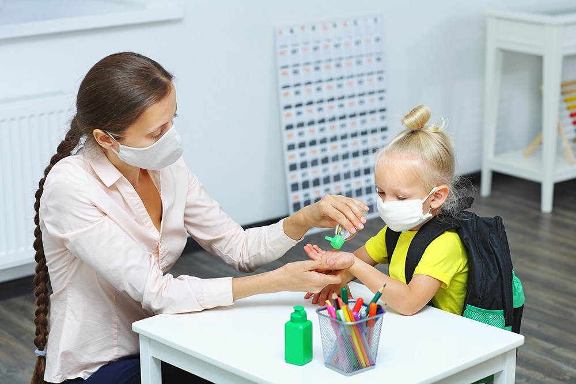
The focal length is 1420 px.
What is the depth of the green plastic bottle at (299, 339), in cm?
248.7
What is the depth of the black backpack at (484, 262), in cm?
278.5
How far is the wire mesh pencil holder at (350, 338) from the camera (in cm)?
245.7
